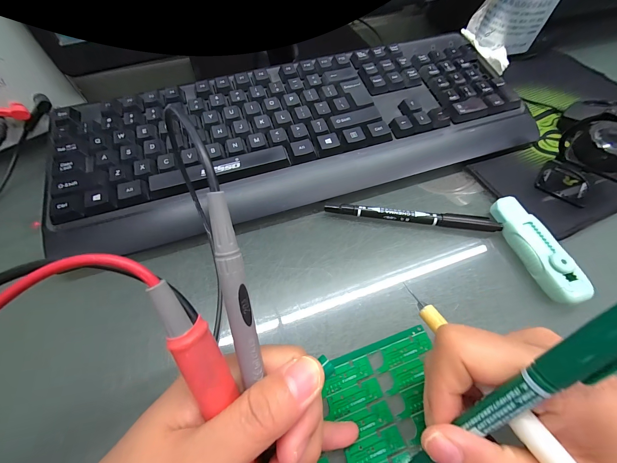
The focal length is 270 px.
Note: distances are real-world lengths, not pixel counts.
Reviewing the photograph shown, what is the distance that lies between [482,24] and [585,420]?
1.320ft

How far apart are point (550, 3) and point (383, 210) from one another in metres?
0.312

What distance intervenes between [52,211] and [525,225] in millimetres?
359

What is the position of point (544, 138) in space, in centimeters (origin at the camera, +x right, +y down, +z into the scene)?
(24.3, -9.5, 27.6)

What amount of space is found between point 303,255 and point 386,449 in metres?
0.131

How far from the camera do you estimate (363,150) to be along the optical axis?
0.786 ft

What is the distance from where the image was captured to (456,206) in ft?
0.784

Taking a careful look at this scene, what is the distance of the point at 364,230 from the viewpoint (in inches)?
8.81

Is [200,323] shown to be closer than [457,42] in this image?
Yes

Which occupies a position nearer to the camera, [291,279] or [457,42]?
[291,279]

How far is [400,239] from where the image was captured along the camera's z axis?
0.220 m

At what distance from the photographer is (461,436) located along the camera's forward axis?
0.354 ft

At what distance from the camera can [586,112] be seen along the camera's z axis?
26.2 centimetres

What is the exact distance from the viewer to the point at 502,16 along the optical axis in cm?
30.2

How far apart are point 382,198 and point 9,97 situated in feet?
1.141

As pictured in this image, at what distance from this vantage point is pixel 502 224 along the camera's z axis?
216 millimetres

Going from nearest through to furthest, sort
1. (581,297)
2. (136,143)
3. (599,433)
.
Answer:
(599,433)
(581,297)
(136,143)

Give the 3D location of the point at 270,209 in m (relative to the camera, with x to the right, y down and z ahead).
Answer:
(-0.032, -0.018, 0.226)

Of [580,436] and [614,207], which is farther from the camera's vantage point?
[614,207]

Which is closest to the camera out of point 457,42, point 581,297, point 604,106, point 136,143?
point 581,297

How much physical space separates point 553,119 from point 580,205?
4.58 inches

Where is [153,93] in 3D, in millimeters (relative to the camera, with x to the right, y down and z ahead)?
(-146, -129, 251)

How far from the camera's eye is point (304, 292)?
198mm
